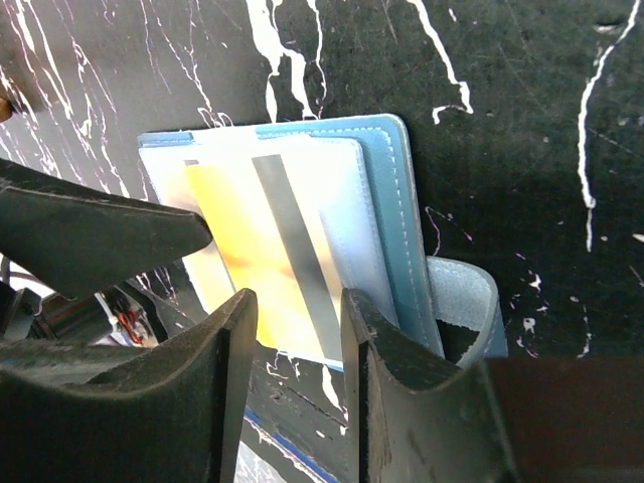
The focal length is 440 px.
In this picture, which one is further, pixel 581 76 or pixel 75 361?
pixel 75 361

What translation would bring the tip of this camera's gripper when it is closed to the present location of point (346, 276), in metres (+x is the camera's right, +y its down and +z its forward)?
(0.017, -0.008, -0.007)

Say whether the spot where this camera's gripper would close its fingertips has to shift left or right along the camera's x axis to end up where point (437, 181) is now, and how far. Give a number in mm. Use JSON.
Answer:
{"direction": "right", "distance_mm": 38}

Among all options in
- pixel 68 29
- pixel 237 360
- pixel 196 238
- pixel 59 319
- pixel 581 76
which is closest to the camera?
pixel 581 76

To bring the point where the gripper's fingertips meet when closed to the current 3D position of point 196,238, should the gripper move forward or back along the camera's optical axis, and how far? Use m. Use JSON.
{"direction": "forward", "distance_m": 0.028}

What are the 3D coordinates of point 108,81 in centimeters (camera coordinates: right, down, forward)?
(-10.6, -8.0, 21.5)

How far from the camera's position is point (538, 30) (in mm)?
80

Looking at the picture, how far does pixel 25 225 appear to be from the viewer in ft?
0.527

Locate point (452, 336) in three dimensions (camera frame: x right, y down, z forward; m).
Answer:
(0.039, 0.028, 0.130)

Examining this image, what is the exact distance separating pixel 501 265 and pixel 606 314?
0.080 ft

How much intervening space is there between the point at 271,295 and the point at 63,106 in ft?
0.678

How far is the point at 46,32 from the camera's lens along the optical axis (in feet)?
0.786

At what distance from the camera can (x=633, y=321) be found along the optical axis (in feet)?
0.304

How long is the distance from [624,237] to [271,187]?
0.323 ft

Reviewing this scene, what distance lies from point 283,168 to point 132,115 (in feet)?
0.388

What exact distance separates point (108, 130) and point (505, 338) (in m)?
0.230

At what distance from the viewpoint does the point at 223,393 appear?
98 millimetres

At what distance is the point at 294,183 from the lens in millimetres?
137

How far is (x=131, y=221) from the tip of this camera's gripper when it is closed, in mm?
72

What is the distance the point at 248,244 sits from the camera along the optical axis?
16.8 centimetres

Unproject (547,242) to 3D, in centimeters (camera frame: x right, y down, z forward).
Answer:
(5.1, 0.0, 9.8)

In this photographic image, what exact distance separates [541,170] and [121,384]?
3.51 inches

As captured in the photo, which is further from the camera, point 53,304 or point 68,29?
point 53,304

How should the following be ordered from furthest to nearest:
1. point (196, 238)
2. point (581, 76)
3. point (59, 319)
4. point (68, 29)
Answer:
point (59, 319)
point (68, 29)
point (196, 238)
point (581, 76)

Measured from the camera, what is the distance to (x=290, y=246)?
6.04 inches

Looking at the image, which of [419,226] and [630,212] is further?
[419,226]

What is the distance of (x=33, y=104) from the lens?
31.8 centimetres
